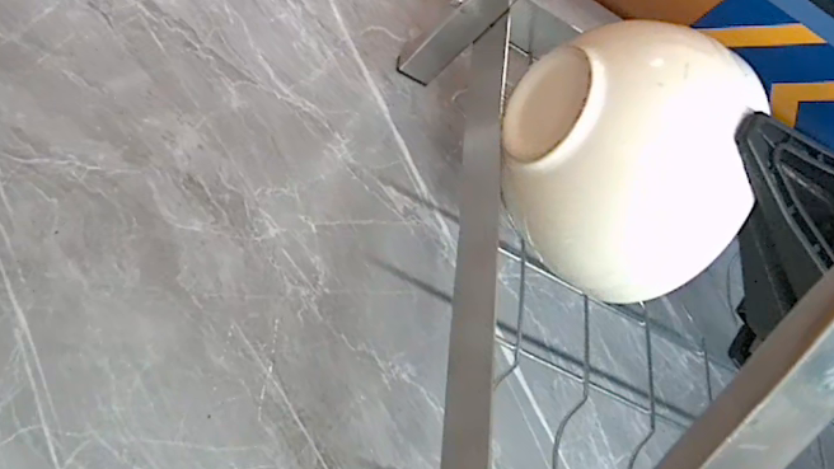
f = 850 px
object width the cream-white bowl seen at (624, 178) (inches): 3.8
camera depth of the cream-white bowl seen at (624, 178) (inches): 13.1
